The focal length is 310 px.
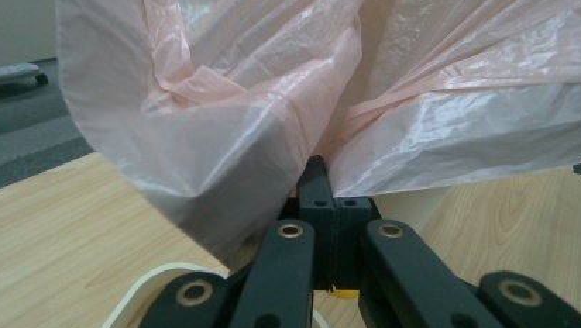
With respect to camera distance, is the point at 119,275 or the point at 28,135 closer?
the point at 119,275

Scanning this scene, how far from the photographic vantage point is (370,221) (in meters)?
0.08

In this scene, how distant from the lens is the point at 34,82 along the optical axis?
5.223 ft

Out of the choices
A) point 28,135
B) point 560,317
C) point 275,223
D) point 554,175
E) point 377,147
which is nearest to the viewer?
point 560,317

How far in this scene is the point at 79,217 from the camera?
0.33 m

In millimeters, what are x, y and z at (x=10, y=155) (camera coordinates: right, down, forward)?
(-1110, -33, 1207)

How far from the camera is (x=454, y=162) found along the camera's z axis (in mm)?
92

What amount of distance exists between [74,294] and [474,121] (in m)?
0.33

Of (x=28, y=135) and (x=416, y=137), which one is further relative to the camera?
(x=28, y=135)

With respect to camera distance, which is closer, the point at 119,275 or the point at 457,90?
the point at 457,90

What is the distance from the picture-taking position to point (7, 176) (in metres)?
1.12

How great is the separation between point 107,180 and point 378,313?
0.39 meters

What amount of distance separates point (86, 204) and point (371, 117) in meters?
0.36

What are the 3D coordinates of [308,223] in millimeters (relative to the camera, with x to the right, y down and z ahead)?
(5, 16, 82)

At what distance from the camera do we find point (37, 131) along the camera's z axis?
1.33 m

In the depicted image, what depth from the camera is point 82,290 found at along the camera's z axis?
0.896 ft

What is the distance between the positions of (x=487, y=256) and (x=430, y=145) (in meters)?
0.34

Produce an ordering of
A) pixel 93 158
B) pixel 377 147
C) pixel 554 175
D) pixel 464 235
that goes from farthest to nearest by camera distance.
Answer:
pixel 554 175
pixel 93 158
pixel 464 235
pixel 377 147

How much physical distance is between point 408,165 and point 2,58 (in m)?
1.52

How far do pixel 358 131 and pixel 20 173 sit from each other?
1.46 m

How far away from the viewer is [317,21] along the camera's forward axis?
0.428 feet

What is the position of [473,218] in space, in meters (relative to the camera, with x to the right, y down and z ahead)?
(0.238, 0.072, 0.395)

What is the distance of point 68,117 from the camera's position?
143.1 centimetres
